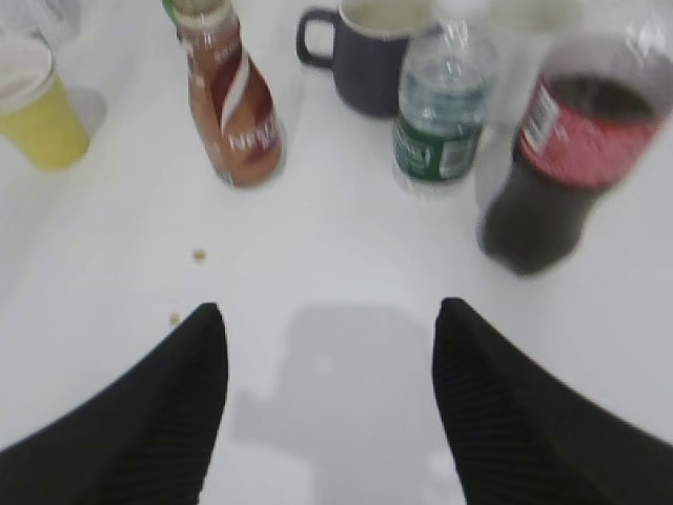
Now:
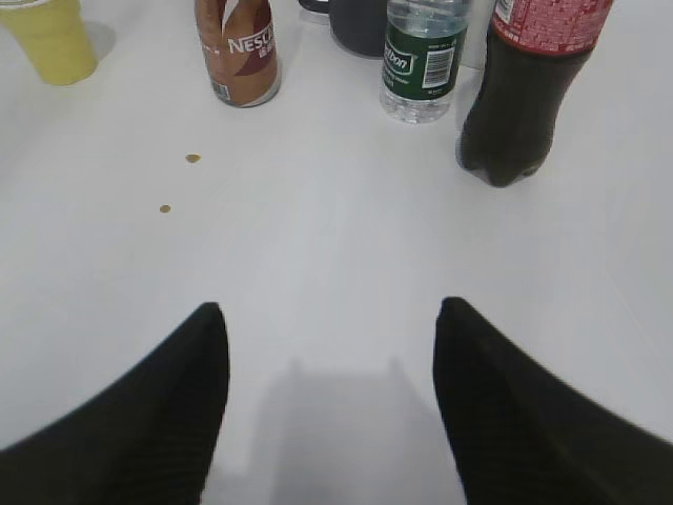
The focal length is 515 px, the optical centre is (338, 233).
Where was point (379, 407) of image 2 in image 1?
[396, 447]
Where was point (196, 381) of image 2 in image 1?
on the gripper
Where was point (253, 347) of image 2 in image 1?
[273, 392]
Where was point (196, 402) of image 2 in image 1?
on the gripper
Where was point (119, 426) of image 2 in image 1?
on the gripper
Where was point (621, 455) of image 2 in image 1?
on the gripper
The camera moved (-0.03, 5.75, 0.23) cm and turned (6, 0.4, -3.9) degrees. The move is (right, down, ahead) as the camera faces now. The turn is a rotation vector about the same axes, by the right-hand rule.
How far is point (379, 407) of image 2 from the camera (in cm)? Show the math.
Same point in image 1: (396, 447)
Lens distortion: small
Corrected for the turn = (396, 447) rotated by (-6, -0.4, 3.9) degrees = (378, 517)
Disparity in y = 517 - 407 = 110 px
Pixels from centre = 517 - 233 = 284 px
Depth = (focal length * move down - pixels from centre * move ahead) / disparity = (515 * 5.75 - 284 * 0.23) / 110 = (2961.25 - 65.32) / 110 = 2895.93 / 110 = 26.3 cm
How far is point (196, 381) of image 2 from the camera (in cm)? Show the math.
Same point in image 1: it moves with the camera, so can't triangulate
Estimated depth ≈ 9.7 cm
